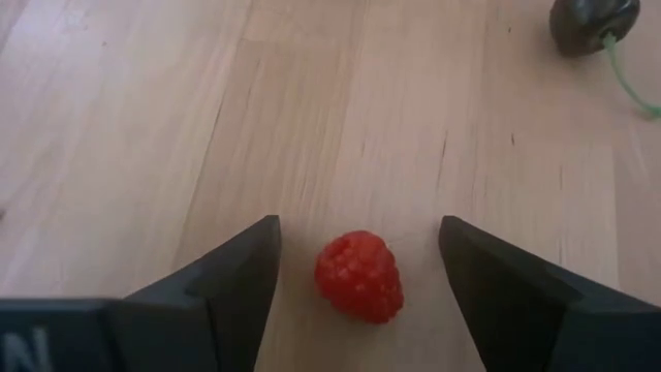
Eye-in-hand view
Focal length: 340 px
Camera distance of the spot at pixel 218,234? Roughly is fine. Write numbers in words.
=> ten centimetres
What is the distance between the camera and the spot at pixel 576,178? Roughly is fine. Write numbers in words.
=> eleven centimetres
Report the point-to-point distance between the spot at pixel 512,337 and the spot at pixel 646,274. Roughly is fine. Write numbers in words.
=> six centimetres
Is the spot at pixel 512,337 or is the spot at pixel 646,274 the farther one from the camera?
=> the spot at pixel 646,274
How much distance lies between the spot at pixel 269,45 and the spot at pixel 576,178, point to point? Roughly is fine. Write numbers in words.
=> twelve centimetres
